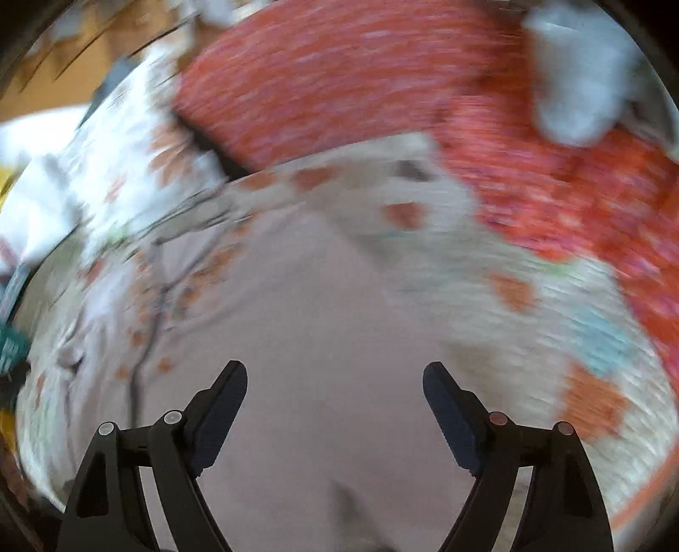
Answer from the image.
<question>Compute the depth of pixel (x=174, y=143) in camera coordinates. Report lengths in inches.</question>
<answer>15.0 in</answer>
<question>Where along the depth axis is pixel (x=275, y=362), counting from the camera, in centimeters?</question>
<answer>22.7 cm</answer>
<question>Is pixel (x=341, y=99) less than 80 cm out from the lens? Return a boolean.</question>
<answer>true</answer>
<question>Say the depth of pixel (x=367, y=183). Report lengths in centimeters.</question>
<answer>37.3 cm</answer>
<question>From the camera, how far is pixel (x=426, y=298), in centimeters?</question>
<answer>24.8 cm</answer>
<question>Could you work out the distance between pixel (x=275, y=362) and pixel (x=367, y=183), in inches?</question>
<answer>11.5 in</answer>
